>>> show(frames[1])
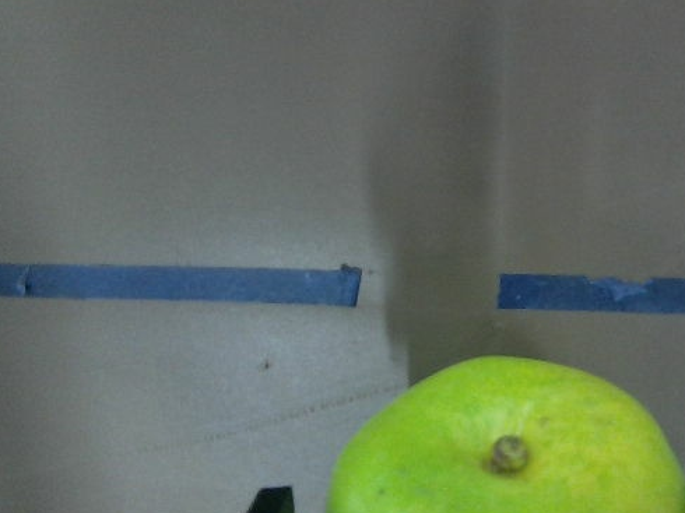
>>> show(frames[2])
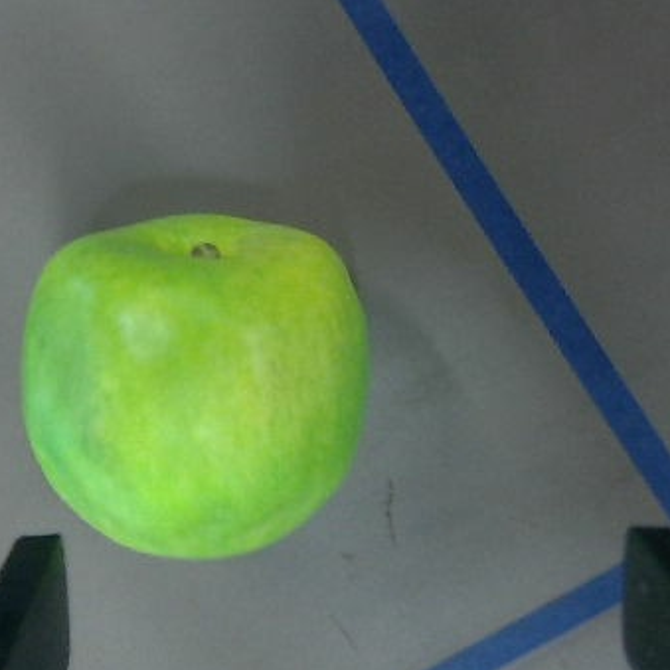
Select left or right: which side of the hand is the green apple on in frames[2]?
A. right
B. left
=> B.
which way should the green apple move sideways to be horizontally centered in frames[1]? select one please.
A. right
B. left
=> B.
